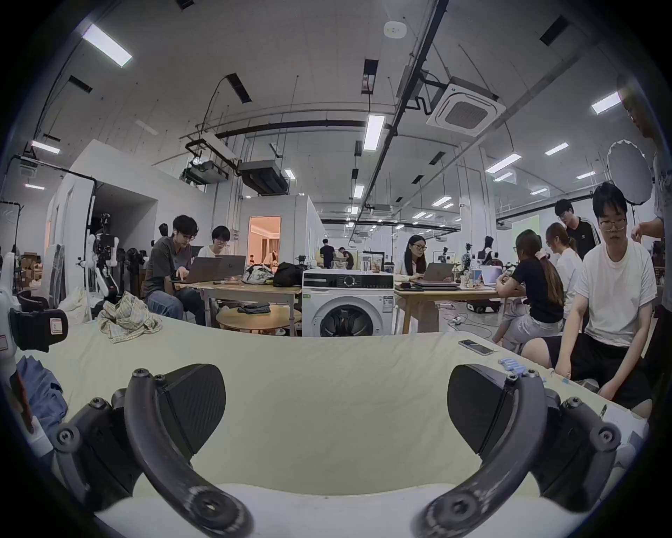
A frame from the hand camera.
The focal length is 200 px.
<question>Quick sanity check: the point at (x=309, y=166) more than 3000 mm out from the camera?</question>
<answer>Yes.</answer>
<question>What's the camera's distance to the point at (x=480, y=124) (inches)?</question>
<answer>82.3 in.</answer>
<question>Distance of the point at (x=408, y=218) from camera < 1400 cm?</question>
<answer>Yes.</answer>
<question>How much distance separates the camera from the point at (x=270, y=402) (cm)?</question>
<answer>38.2 cm.</answer>
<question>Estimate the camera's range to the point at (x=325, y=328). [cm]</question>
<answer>125.2 cm.</answer>
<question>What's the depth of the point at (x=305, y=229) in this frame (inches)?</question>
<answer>242.2 in.</answer>
